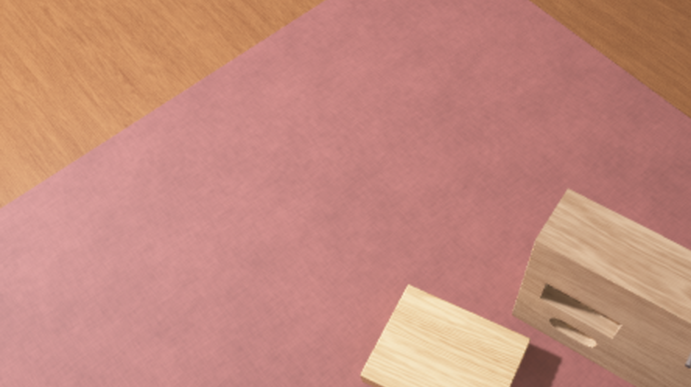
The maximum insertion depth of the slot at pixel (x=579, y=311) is 0.6 in.
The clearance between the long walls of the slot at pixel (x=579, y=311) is 1.5 in.
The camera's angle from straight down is 32 degrees.
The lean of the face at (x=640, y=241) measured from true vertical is 90 degrees.
